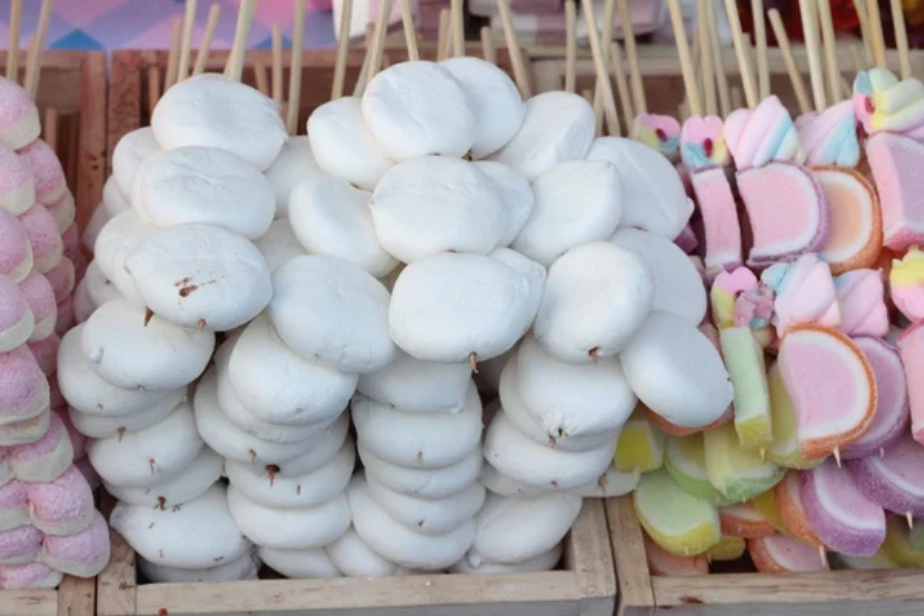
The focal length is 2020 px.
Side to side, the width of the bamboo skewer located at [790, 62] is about 0.5 centimetres.
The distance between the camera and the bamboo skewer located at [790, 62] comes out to 106.8 centimetres.
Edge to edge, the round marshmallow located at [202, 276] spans 6.1 centimetres.
